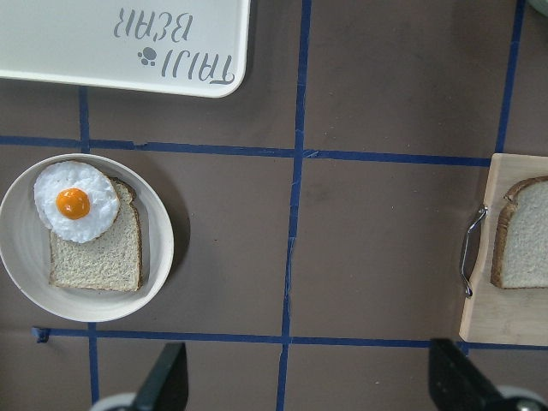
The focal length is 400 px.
With the camera at the origin and axes x forward, y left, z up, what are the coordinates of the bread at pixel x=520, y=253 in inches? -> [18.4, -11.2, -2.3]
What is the position of the egg in inches, measured from the camera along the axes x forward, y left, z up? -> [17.0, 8.6, 0.1]
